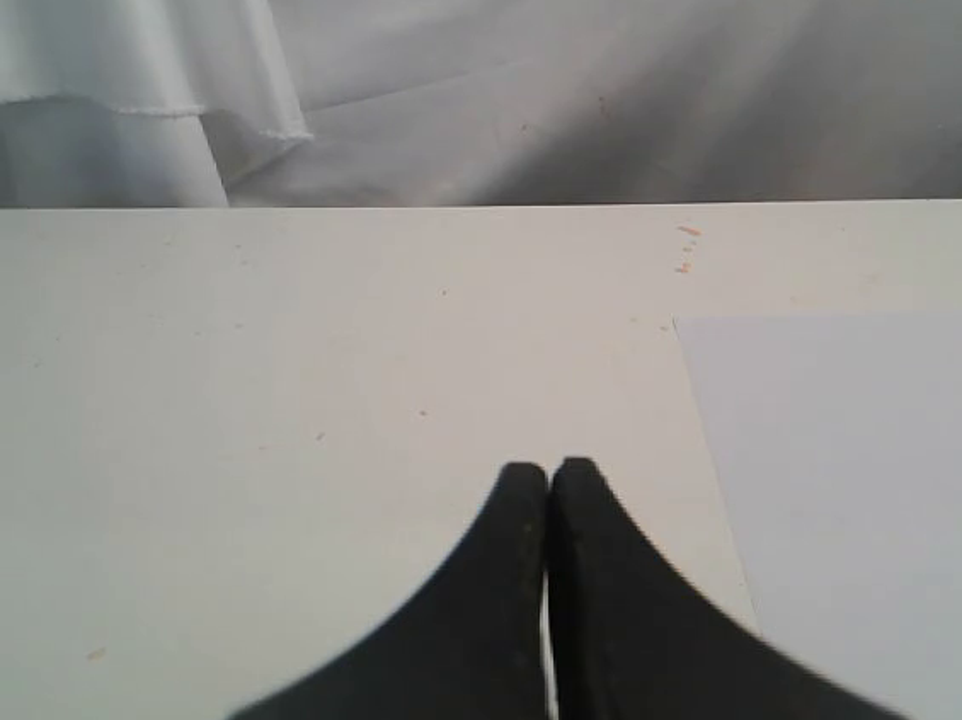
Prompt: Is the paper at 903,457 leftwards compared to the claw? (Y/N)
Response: N

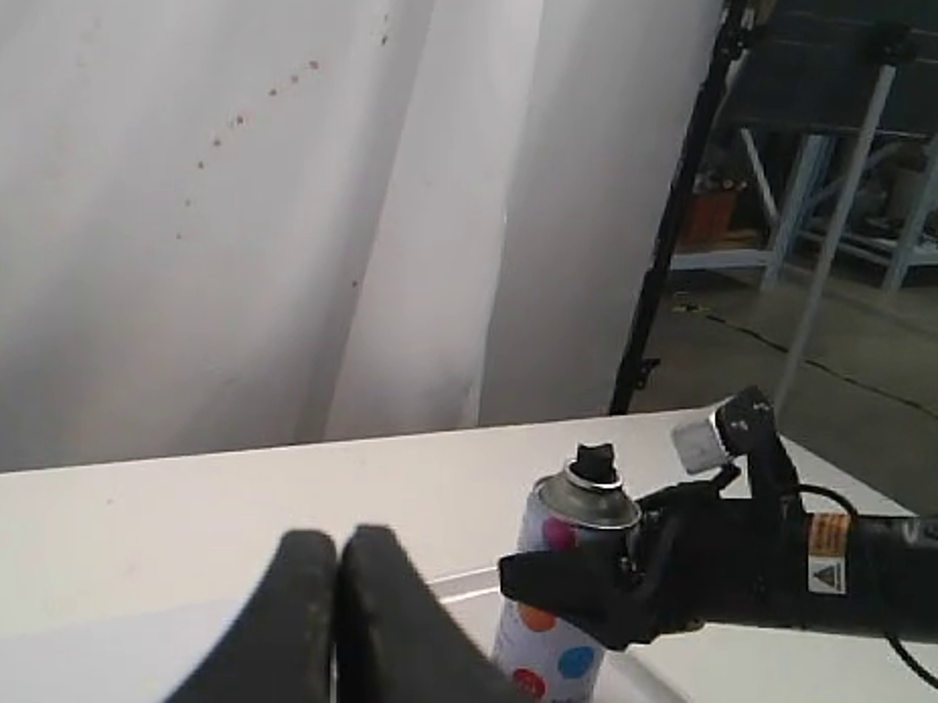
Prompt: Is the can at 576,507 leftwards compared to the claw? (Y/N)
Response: N

